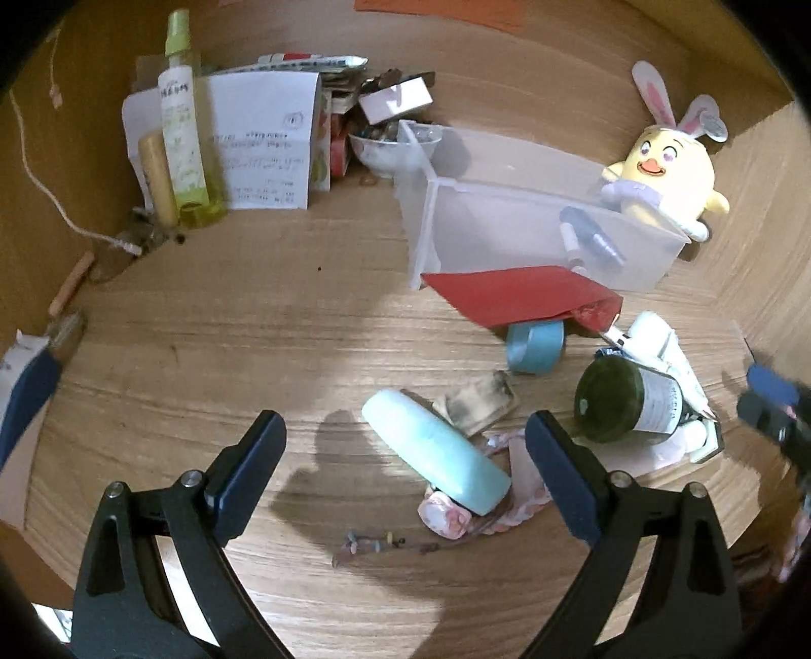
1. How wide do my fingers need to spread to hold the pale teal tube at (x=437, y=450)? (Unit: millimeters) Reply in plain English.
Measured across, the pale teal tube at (x=437, y=450) comes to 24 mm.
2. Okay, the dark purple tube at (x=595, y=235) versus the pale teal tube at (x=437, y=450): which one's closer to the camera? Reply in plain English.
Between the dark purple tube at (x=595, y=235) and the pale teal tube at (x=437, y=450), the one that comes first in depth is the pale teal tube.
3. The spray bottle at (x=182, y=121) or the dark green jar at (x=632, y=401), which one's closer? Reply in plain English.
Comparing the dark green jar at (x=632, y=401) and the spray bottle at (x=182, y=121), the smaller distance from the camera belongs to the dark green jar.
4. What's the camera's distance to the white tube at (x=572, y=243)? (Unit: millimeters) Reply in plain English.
The distance between the lens and the white tube at (x=572, y=243) is 190 mm.
